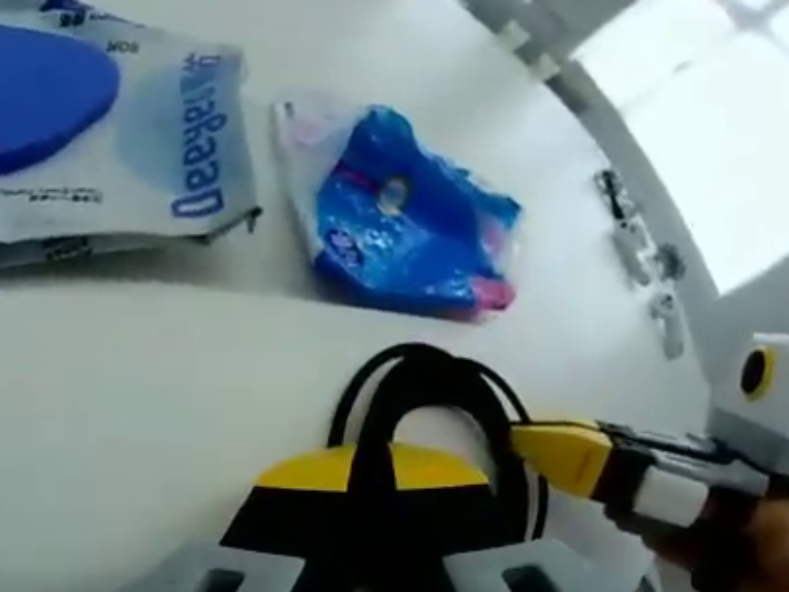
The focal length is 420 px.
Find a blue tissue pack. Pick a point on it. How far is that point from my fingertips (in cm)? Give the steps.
Where the fingertips would meet: pixel (347, 429), depth ~ 12.4 cm
Blue tissue pack: pixel (405, 210), depth ~ 19.3 cm
Ahead = object depth - fingertip depth = 19.3 - 12.4 = 6.9 cm
Right of the fingertips ~ 2.6 cm
Down from the fingertips ~ -7.9 cm
Total distance = sqrt(ahead**2 + right**2 + down**2) = sqrt(6.9**2 + 2.6**2 + (-7.9)**2) = 10.8 cm
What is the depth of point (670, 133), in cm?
169.9
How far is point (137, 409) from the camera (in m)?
0.094
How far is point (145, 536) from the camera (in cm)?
7.7
